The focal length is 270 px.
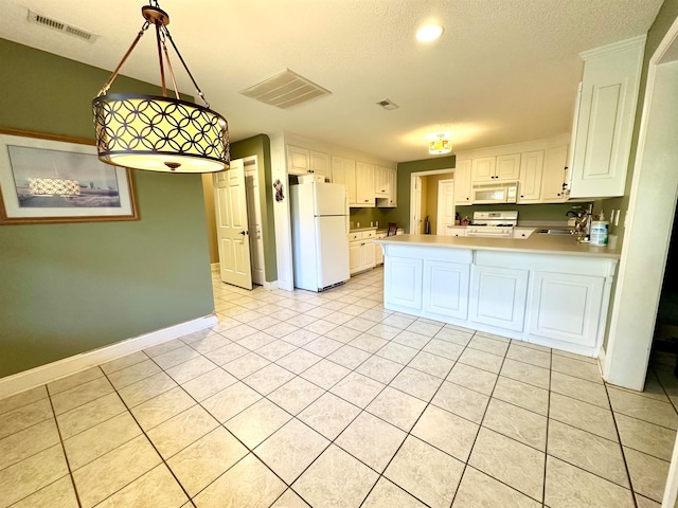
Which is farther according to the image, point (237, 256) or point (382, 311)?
point (237, 256)

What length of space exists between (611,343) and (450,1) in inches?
100

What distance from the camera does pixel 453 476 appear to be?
1305 mm

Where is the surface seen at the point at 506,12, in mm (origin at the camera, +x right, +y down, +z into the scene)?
(1065, -1535, 1693)

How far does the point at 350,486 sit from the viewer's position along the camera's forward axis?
1271mm

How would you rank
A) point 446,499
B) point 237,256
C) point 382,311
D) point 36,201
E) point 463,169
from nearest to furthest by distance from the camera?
point 446,499 < point 36,201 < point 382,311 < point 237,256 < point 463,169

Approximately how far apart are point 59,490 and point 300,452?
115 cm

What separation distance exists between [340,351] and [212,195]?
15.3 feet

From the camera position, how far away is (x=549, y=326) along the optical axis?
2.45 meters

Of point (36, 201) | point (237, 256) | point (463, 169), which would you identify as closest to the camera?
point (36, 201)

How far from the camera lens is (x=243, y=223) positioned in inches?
167

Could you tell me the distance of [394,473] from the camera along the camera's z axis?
133 cm

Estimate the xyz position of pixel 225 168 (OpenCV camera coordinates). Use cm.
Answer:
(-56, -42, 131)

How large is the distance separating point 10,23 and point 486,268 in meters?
4.12

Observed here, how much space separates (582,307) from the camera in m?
2.29

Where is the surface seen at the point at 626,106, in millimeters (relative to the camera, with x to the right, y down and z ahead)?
(2161, -1110, 2006)

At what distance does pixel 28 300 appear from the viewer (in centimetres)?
204

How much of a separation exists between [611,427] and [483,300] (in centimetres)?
132

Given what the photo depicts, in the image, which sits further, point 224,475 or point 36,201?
point 36,201

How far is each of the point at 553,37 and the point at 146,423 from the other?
384cm

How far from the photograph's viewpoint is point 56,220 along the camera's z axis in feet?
6.97

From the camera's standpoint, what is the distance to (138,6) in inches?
63.6

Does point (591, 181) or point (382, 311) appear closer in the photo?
point (591, 181)
